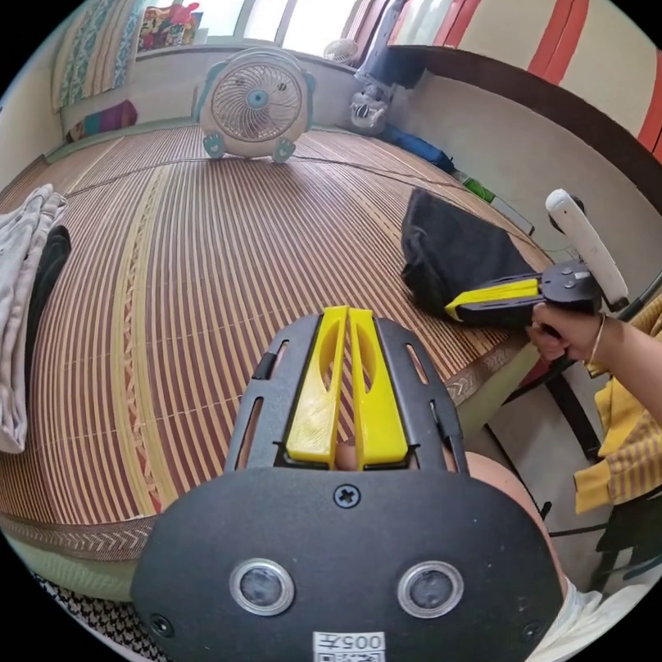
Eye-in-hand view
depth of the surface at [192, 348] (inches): 8.8
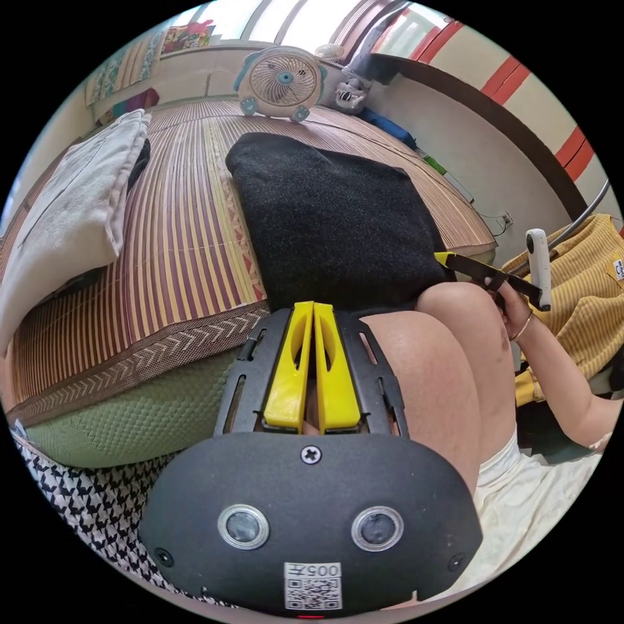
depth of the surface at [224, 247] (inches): 7.7
